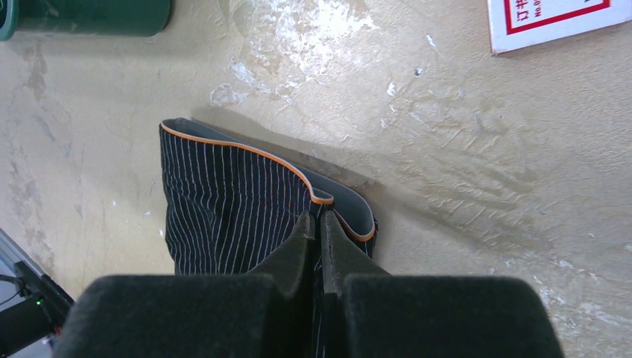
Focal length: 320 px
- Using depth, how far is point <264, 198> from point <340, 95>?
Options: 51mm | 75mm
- 75mm
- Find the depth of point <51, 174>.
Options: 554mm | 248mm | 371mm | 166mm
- 371mm
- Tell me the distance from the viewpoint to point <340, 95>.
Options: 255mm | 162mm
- 162mm
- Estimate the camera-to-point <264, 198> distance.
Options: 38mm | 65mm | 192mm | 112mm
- 192mm
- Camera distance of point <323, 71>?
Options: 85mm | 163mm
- 163mm
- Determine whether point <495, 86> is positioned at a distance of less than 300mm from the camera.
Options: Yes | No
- Yes
